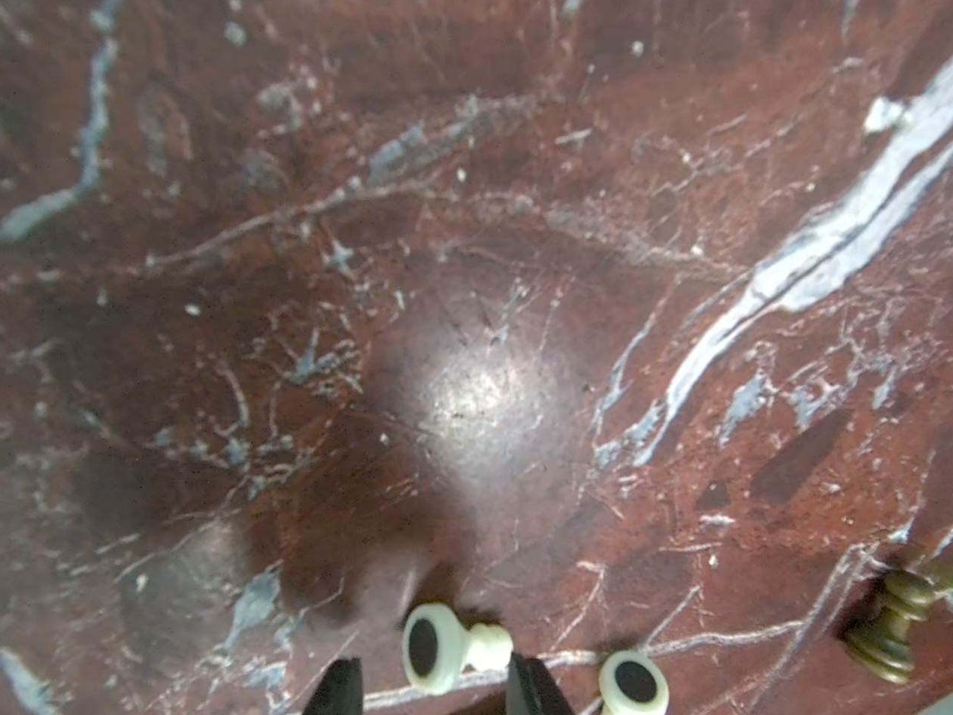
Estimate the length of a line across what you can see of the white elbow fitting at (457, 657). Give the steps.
Physical span ≈ 2.1 cm
Edge pixels: (403, 636), (489, 670)
Span in the image = √((489 − 403)² + (670 − 636)²) = 92 px
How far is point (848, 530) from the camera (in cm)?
13.6
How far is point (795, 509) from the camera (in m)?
0.13
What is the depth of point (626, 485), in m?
0.11
